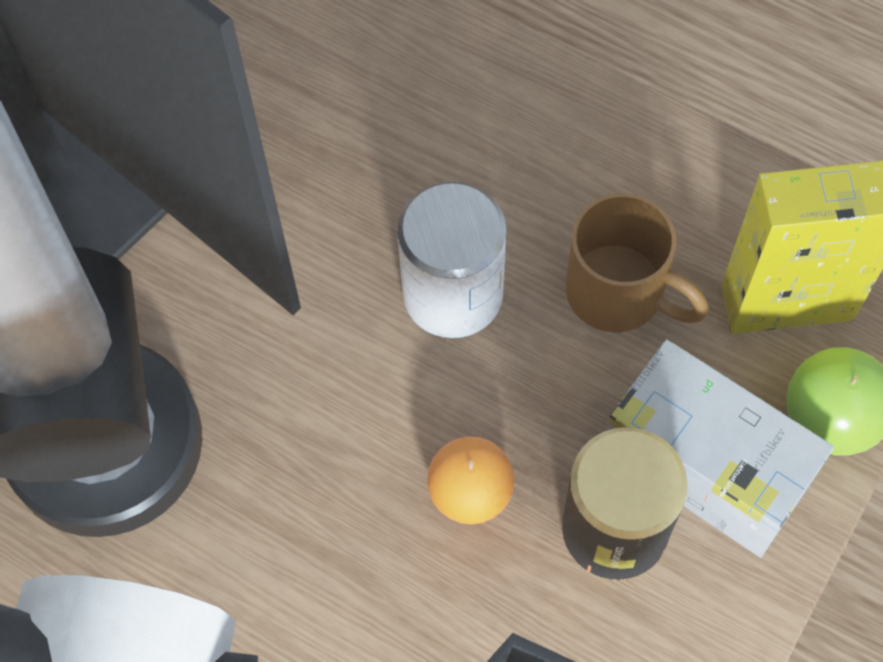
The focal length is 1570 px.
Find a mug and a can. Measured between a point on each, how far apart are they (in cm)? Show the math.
Mug: pixel (626, 254), depth ≈ 117.2 cm
Can: pixel (623, 502), depth ≈ 98.5 cm
Offset across the image ≈ 16.7 cm
Depth offset = 117.2 - 98.5 = 18.7 cm
Total distance = sqrt(offset across the image^2 + depth offset^2) = sqrt(16.7^2 + 18.7^2) = 25.1 cm
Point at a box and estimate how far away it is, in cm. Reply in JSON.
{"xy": [806, 248], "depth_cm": 102.7}
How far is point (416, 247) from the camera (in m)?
1.058
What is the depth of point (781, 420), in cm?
104.3
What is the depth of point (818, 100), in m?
2.092
